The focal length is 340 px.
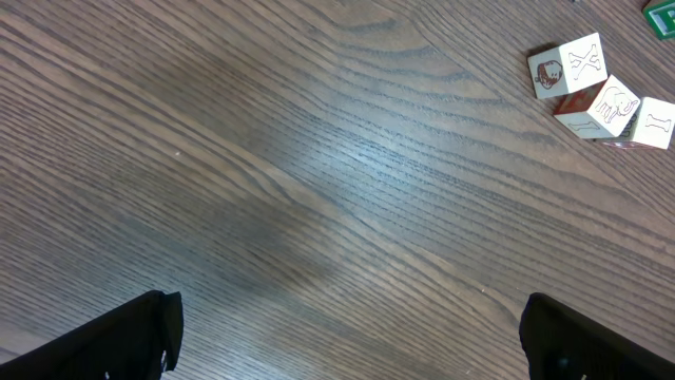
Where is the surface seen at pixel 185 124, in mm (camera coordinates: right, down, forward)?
(-93, -40, 207)

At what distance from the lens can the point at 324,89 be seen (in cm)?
21.9

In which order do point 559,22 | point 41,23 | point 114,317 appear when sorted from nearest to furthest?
1. point 114,317
2. point 41,23
3. point 559,22

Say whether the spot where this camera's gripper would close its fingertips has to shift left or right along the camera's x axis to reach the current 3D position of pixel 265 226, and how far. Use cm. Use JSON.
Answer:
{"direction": "left", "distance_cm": 4.7}

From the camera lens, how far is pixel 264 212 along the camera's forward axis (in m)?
0.221

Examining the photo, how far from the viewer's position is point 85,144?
198 mm

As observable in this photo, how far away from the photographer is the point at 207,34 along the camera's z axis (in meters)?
0.204

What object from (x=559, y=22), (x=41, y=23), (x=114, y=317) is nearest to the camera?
(x=114, y=317)

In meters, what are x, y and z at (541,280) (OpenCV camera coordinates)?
(0.158, 0.070, 0.265)

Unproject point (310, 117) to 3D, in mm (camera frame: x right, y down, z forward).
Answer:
(-18, -47, 220)

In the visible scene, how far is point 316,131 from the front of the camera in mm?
221

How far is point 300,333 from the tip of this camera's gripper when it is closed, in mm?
155

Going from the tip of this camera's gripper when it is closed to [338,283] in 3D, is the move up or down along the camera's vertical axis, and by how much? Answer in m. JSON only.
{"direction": "down", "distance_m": 0.030}

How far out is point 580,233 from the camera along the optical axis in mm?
266

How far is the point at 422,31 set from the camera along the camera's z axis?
227 mm

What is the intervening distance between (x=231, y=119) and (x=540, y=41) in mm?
222

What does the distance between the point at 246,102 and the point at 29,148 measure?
0.124m

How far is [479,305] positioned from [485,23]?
203mm

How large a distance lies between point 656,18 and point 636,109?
8.3 cm

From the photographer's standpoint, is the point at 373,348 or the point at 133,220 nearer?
the point at 133,220

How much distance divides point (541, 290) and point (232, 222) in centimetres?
23.8

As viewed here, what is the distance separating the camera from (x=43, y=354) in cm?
6.0

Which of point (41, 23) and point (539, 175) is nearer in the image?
point (41, 23)

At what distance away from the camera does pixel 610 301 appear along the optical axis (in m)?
0.279

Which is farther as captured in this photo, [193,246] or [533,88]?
[533,88]

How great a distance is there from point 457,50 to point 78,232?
0.267 m

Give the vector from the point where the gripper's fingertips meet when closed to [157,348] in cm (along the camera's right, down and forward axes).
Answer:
(-4.5, 0.7, -0.9)
